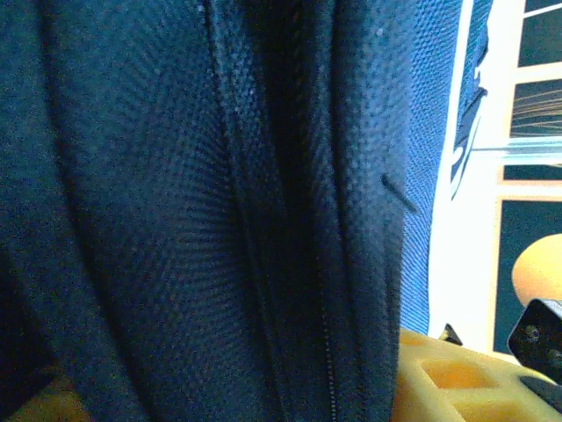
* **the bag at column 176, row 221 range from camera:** 5.3 cm
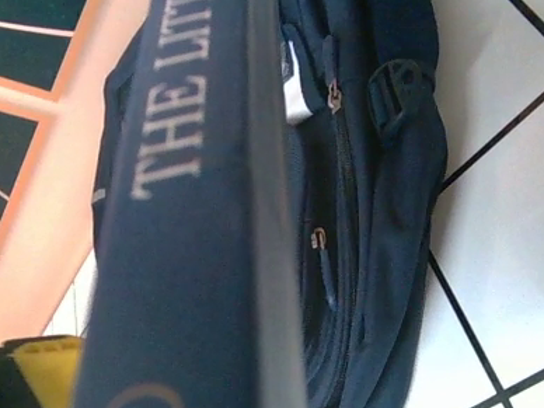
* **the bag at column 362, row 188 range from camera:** 27.8 cm
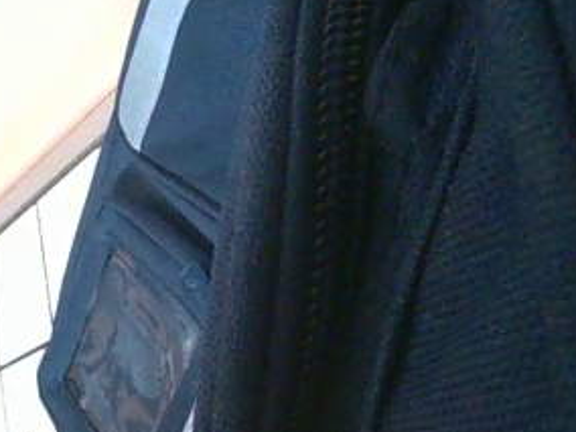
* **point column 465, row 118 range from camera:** 8.5 cm
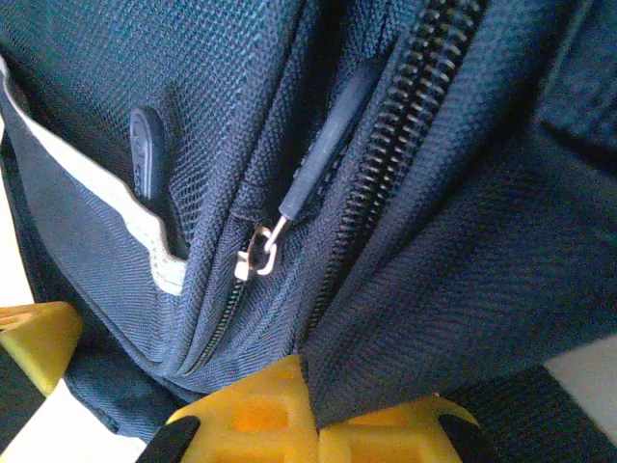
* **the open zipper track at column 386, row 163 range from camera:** 7.0 cm
